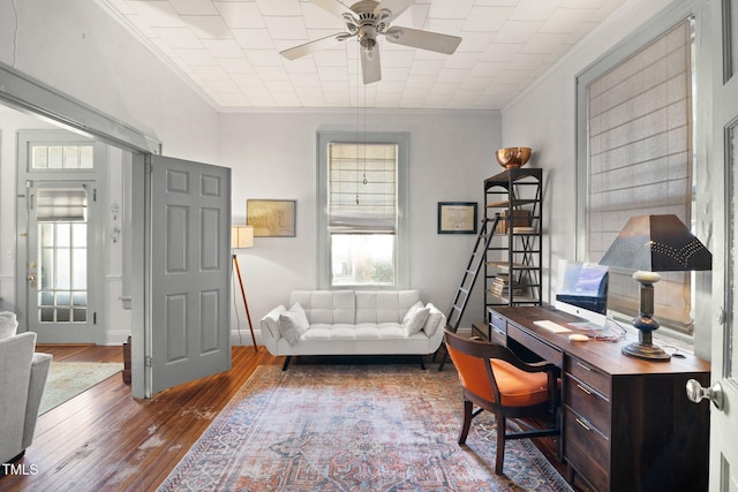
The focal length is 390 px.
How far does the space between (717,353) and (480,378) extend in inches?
54.3

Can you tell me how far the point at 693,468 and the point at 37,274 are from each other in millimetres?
6412

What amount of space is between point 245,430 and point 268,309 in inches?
87.0

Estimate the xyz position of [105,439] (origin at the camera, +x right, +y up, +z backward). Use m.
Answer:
(-1.78, -1.31, -2.60)

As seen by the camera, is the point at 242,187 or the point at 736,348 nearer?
the point at 736,348

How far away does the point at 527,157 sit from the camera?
3.84 m

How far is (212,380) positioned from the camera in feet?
12.3

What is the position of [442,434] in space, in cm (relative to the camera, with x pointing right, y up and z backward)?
(51, -131, -267)

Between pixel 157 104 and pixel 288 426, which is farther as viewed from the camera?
pixel 157 104

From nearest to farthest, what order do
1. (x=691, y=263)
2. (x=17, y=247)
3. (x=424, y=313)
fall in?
1. (x=691, y=263)
2. (x=424, y=313)
3. (x=17, y=247)

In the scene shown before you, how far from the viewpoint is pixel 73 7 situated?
2424 mm

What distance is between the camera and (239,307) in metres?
4.88

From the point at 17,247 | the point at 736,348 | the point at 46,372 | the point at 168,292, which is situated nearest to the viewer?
the point at 736,348

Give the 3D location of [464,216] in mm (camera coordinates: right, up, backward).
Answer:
(1209, 381, -4902)

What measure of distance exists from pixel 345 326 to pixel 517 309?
1938 millimetres

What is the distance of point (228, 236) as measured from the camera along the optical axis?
3850 millimetres

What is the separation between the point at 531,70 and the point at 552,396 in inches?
119

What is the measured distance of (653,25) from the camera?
2383 millimetres

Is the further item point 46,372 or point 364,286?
point 364,286

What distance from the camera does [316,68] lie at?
144 inches

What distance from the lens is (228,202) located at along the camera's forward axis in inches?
152

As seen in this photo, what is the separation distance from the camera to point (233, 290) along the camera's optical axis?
486cm

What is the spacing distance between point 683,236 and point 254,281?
13.9 ft
